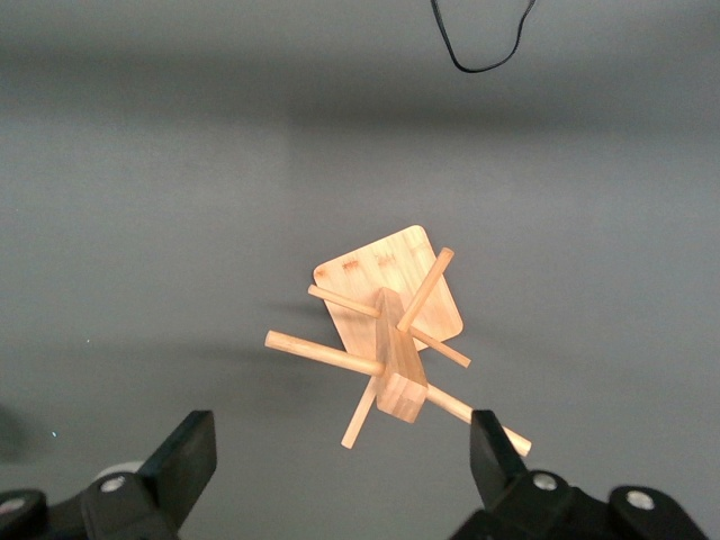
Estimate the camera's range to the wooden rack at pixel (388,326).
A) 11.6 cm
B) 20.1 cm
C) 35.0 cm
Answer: C)
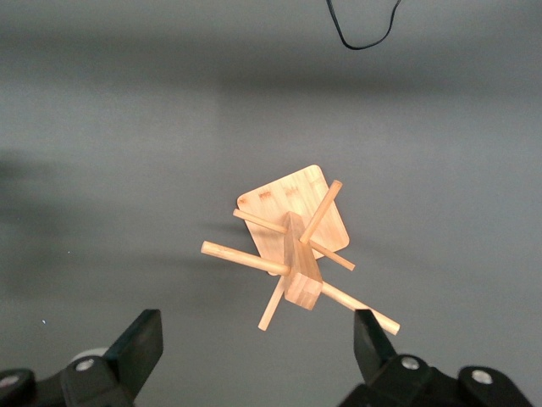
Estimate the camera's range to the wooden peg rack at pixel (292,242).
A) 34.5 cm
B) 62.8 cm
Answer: A)
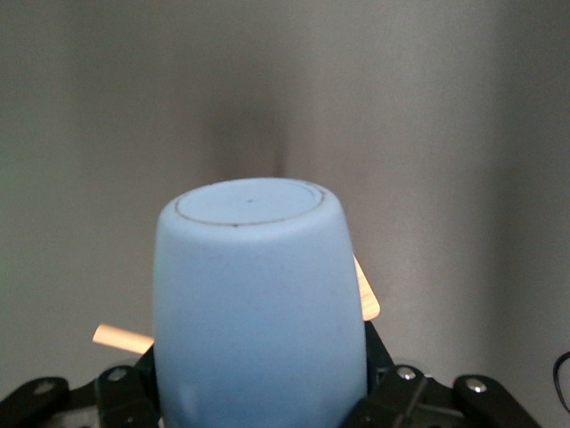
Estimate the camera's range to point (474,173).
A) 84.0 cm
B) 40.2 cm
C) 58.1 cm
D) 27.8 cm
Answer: B)
